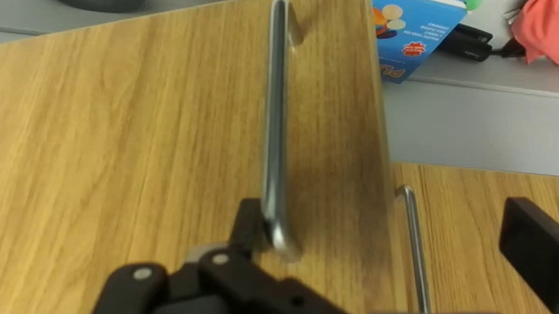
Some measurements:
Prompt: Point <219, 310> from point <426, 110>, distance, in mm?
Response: Roughly 825 millimeters in a straight line.

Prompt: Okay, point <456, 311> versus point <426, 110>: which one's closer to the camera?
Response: Closer: point <456, 311>

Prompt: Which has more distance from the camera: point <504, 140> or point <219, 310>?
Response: The more distant is point <504, 140>.

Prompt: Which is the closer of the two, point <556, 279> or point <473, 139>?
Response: Point <556, 279> is closer.

